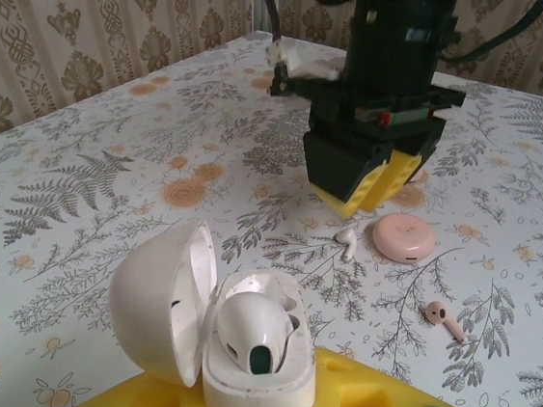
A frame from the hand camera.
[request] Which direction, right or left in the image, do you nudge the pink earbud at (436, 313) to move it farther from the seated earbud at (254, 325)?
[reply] Right.
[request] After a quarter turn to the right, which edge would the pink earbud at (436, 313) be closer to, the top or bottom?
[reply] Bottom.
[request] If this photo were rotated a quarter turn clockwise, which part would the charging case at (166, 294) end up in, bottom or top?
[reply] Top.
